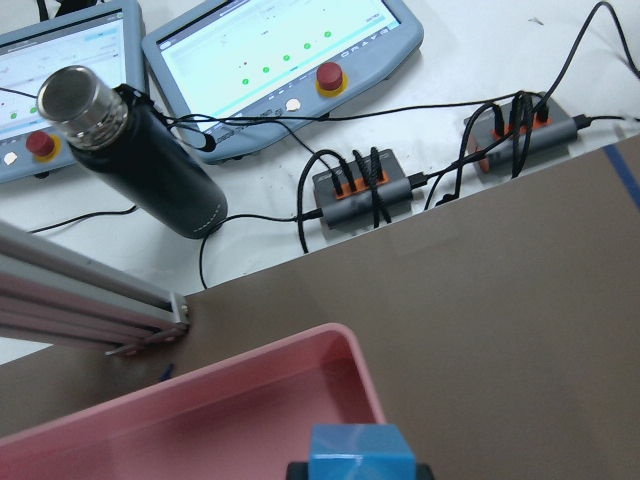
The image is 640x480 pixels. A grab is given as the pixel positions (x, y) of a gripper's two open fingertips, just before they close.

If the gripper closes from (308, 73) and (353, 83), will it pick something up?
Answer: Yes

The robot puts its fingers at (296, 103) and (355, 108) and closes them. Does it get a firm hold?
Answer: No

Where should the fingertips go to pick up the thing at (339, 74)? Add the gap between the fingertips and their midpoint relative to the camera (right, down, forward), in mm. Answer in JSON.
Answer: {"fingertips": [[309, 84], [353, 74]], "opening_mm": 51, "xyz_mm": [11, -182, 528]}

